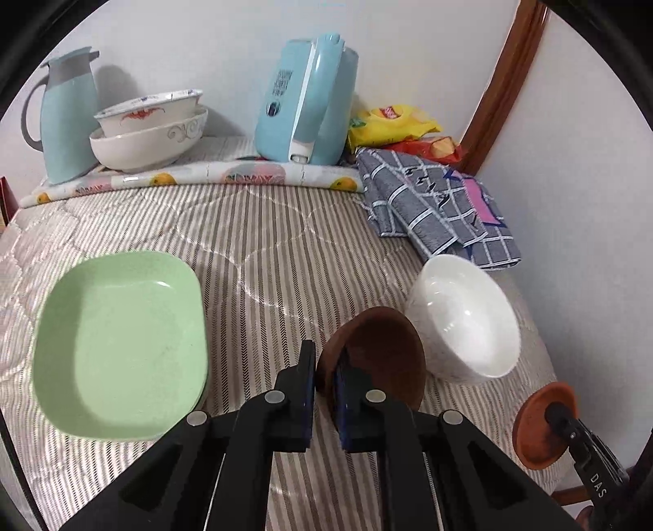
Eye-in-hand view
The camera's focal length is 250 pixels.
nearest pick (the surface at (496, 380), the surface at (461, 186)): The surface at (496, 380)
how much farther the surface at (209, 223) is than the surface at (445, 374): 8.0cm
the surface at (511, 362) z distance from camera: 16.1cm
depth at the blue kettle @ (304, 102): 22.4cm
